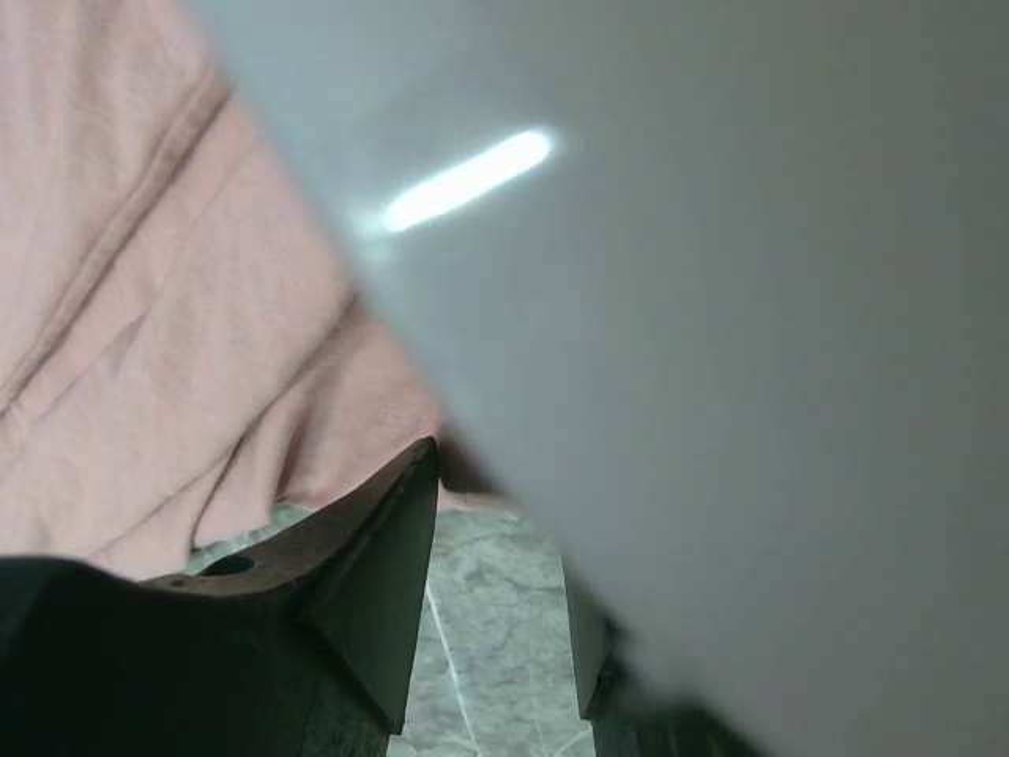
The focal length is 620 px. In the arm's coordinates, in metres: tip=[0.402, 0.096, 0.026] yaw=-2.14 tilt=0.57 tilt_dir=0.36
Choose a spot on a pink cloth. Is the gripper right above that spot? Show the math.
Pink cloth: at (197, 374)
Spot straight below the gripper: (515, 429)
Offset right in the picture ~ -0.085 m
Offset up in the picture ~ 0.006 m
Picture right, in the arm's axes = (cos(yaw), sin(yaw)) = (cos(-2.14), sin(-2.14)) = (-0.539, -0.842)
Picture up, in the arm's axes = (-sin(yaw), cos(yaw)) = (0.842, -0.539)
Move = offset right * picture right + offset up * picture up = -0.085 * (-0.539, -0.842) + 0.006 * (0.842, -0.539) = (0.051, 0.068) m
New position = tip + move = (0.402, 0.096) + (0.051, 0.068) = (0.453, 0.164) m
Distance to move = sqrt(0.051**2 + 0.068**2) = 0.085 m
Lined up (within 0.02 m)? 0.085 >= 0.02, so no
